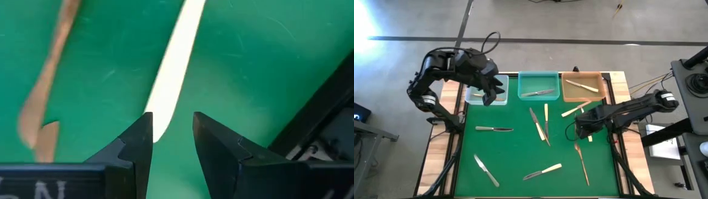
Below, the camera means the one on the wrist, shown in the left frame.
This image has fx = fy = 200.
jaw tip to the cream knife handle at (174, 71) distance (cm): 3.8
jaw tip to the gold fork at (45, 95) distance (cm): 9.9
